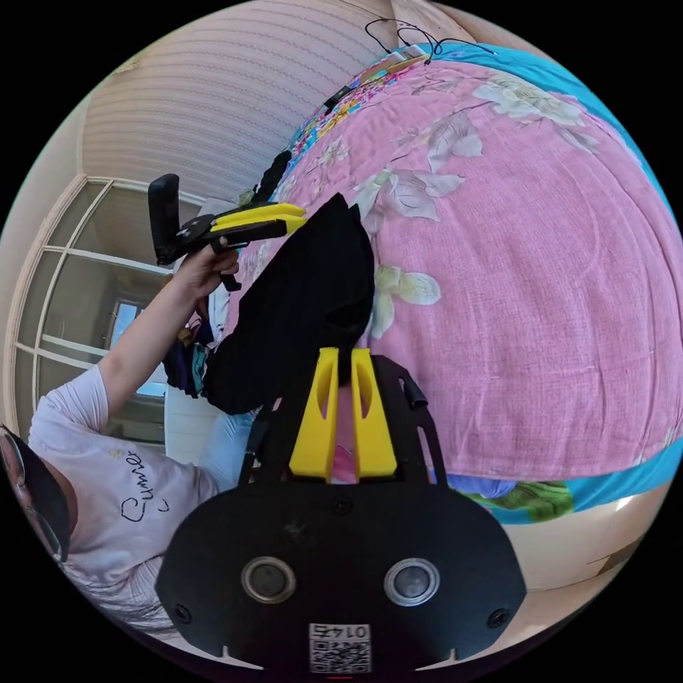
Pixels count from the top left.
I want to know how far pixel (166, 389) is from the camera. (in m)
1.193 metres

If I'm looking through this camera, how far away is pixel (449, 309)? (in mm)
102 millimetres

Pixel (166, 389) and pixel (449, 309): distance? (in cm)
181.1 centimetres

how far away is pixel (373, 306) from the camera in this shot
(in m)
0.151 metres

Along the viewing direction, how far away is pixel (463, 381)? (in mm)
91 millimetres

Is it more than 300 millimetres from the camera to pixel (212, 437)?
yes

